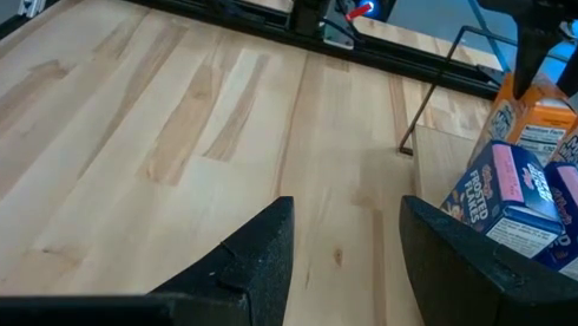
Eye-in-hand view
The distance from the camera to the spot at pixel x=198, y=274 is 6.6 cm.
The spot at pixel x=358, y=151 lies at roughly 48.2 cm from the camera.
The camera is separated from the spot at pixel x=392, y=234 by 40.4 cm.
Along the camera's viewing axis, the spot at pixel x=337, y=183 is 43.9 cm out.
A string stretched from the spot at pixel x=440, y=17 to the spot at pixel x=392, y=234 would measure 288.5 cm.
From the camera's viewpoint, the closer of the spot at pixel x=53, y=99 and the spot at pixel x=440, y=17 is the spot at pixel x=53, y=99.
Looking through the camera, the spot at pixel x=458, y=163 is about 43.5 cm away.
The spot at pixel x=358, y=151 and the spot at pixel x=337, y=183 are 6.5 cm apart.
